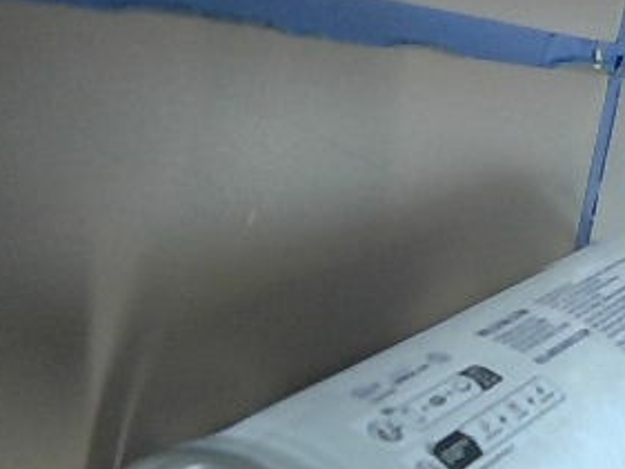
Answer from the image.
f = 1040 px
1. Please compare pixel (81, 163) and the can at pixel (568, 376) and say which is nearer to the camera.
Pixel (81, 163), it seems.
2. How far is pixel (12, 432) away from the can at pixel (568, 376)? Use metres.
Looks like 0.106 m.
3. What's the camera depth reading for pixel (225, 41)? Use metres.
Depth: 0.184 m.
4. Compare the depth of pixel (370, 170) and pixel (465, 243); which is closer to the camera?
Looks like pixel (370, 170).
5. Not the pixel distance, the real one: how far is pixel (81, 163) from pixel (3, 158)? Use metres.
About 0.014 m apart.
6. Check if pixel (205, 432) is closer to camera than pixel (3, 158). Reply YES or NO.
NO
